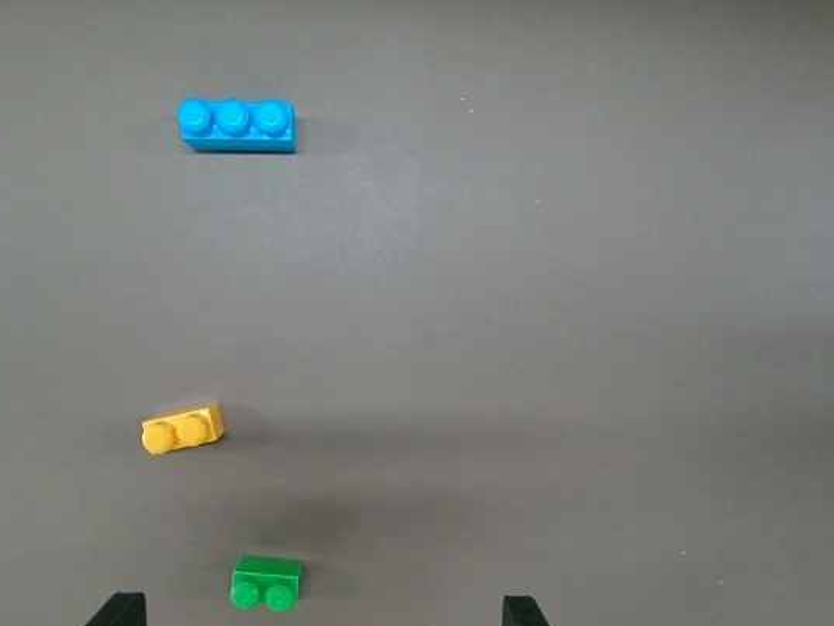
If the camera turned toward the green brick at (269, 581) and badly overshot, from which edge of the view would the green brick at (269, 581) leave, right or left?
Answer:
right
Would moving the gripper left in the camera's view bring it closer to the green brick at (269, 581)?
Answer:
yes
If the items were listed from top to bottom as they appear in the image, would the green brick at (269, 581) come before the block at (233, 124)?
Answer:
no
